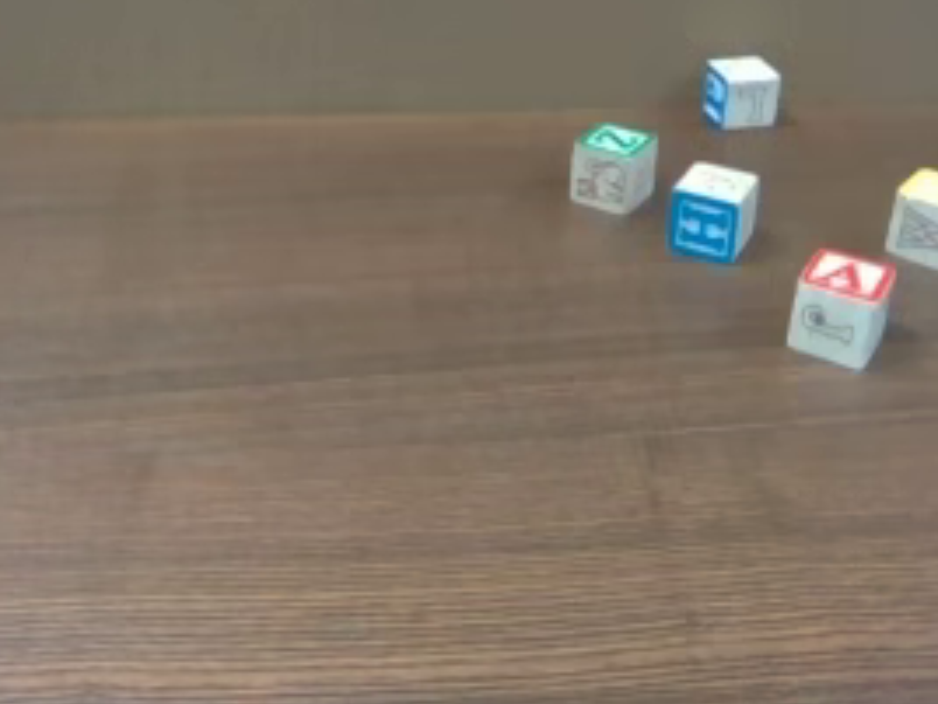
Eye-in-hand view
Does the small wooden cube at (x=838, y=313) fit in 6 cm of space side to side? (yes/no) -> yes
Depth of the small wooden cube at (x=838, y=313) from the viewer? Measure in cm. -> 42.1 cm
